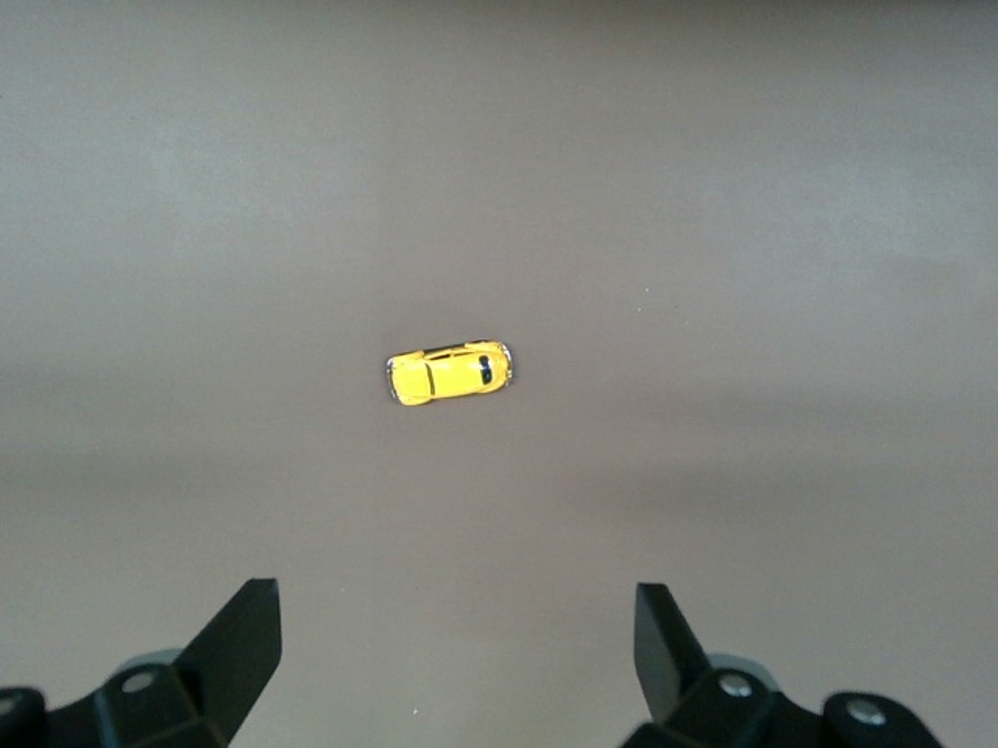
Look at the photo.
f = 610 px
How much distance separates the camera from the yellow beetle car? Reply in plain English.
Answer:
The yellow beetle car has a depth from the camera of 532 mm.
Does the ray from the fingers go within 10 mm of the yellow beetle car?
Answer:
No.
